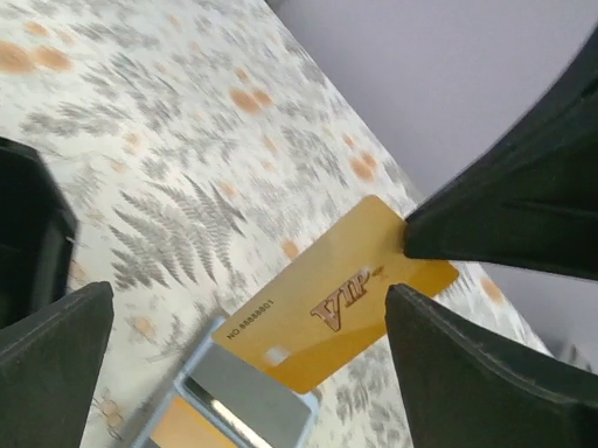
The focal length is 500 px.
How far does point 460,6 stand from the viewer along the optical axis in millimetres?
717

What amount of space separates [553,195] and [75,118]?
359 mm

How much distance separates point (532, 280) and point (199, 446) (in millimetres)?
614

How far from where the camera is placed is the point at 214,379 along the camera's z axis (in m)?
0.322

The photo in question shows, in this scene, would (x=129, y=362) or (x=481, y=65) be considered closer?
(x=129, y=362)

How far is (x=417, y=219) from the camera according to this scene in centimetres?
17.7

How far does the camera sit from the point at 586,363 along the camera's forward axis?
2.414 ft

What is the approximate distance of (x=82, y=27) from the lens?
1.561ft

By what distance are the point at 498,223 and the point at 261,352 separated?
0.331ft

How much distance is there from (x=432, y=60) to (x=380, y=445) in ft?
1.838

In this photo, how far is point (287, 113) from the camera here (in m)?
0.639

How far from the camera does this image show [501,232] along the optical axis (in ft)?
0.580

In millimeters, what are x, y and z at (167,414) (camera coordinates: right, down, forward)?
(-76, 110, 282)

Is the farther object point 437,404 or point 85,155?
point 85,155

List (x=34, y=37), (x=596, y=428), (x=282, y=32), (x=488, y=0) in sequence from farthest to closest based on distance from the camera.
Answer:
1. (x=282, y=32)
2. (x=488, y=0)
3. (x=34, y=37)
4. (x=596, y=428)

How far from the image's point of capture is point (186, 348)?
0.335 meters

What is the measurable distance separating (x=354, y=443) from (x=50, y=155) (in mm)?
314

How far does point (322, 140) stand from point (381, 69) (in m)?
0.218

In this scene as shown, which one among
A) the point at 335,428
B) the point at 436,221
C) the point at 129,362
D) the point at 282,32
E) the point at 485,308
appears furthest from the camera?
the point at 282,32

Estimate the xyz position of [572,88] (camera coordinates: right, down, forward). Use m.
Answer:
(0.088, -0.044, 0.169)

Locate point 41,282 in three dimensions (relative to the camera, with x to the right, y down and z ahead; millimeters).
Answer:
(-134, 31, 250)

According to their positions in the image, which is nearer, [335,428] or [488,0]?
[335,428]

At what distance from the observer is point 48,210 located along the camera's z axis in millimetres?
276
